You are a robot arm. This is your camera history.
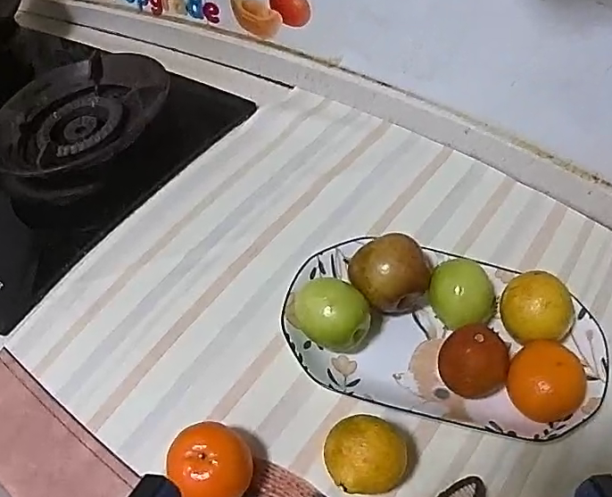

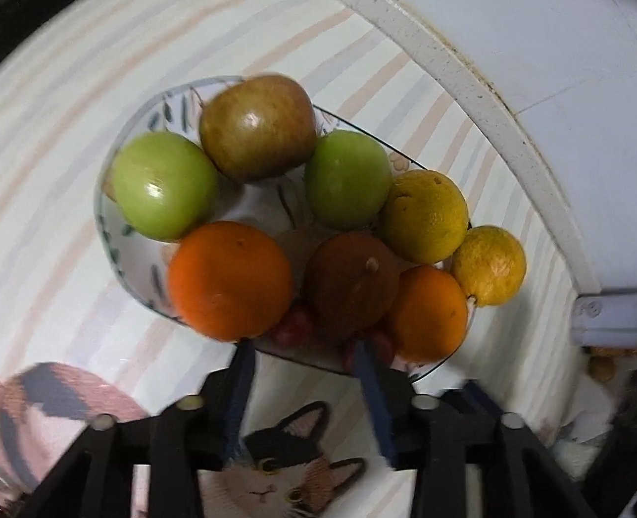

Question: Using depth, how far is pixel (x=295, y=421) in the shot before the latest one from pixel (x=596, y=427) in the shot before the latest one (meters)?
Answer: 0.253

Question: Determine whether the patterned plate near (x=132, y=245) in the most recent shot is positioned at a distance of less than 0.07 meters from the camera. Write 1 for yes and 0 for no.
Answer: 0

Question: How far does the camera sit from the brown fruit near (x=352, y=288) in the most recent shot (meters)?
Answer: 0.151

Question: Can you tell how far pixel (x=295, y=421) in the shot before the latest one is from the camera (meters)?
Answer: 0.416

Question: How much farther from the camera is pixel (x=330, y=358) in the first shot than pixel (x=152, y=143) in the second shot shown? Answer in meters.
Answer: 0.318

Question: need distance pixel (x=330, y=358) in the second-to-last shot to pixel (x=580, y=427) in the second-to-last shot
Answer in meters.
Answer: 0.219

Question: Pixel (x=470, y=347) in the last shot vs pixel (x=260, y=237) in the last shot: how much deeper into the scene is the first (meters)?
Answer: 0.112

